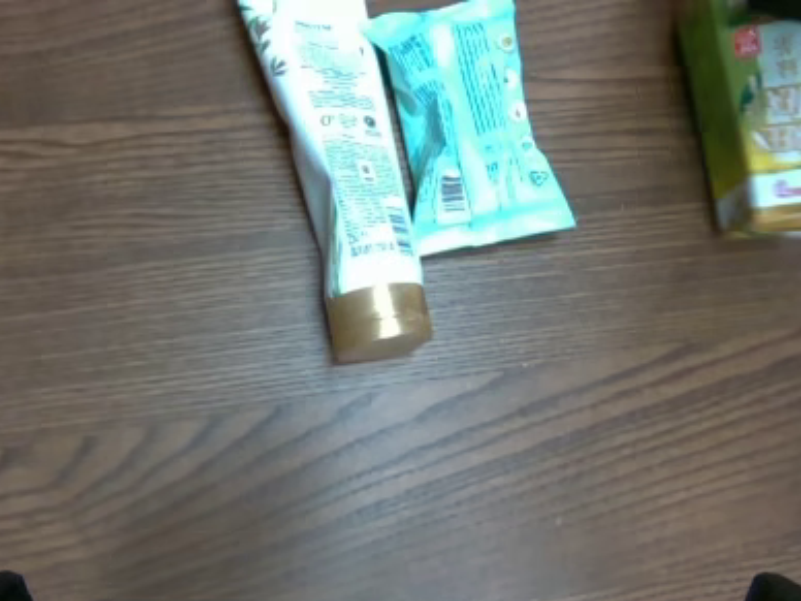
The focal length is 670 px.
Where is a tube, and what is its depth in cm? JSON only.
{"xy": [314, 50], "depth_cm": 32.9}
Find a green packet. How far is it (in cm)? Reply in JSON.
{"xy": [484, 176], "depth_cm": 34.0}
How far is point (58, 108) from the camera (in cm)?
34.6
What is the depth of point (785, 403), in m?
0.371
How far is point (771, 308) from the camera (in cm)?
37.6
